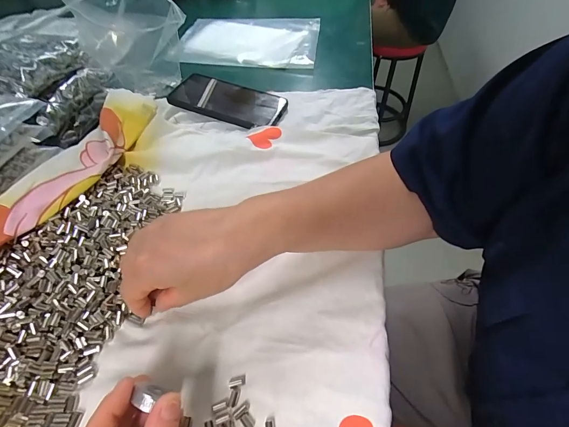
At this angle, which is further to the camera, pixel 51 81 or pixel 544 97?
pixel 51 81

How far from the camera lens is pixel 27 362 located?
0.806 ft

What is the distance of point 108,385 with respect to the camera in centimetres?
24.5

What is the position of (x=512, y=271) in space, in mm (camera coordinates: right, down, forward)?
(155, 39, 223)

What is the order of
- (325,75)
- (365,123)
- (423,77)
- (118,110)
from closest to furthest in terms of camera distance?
(118,110), (365,123), (325,75), (423,77)

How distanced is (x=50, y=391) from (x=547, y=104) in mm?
380

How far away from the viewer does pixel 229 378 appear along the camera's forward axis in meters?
0.247

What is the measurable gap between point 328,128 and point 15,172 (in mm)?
359

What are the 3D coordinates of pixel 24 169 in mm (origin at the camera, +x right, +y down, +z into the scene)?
(-273, -46, 344)

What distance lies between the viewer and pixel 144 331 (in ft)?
0.885

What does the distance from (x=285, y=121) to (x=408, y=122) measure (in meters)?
1.340

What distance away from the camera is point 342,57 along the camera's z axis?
59.4cm

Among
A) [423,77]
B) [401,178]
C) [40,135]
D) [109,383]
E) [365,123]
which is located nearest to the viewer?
[109,383]

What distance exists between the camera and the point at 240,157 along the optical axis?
15.60 inches

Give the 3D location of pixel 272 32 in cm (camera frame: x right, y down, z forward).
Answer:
(-2.2, -35.1, 63.4)

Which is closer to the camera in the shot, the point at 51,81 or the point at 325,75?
the point at 51,81

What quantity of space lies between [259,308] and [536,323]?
19.3cm

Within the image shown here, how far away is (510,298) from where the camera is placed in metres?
0.224

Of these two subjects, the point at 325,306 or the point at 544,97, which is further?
the point at 325,306

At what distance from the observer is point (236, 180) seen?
1.246 feet

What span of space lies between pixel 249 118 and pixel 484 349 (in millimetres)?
365

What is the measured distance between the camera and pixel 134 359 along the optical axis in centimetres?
25.5

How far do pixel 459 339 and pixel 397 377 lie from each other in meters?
0.091
